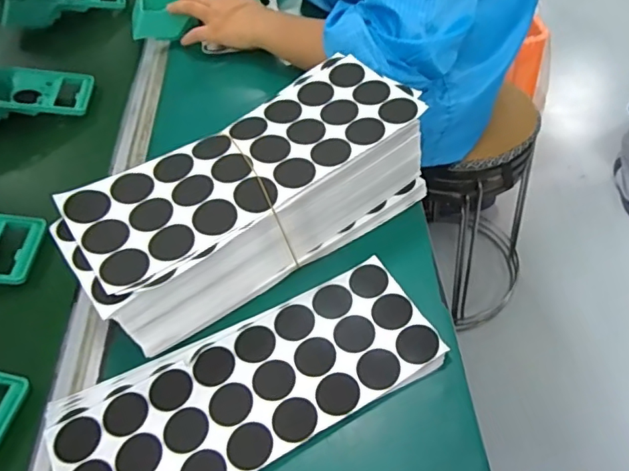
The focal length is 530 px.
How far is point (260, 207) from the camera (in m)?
0.433
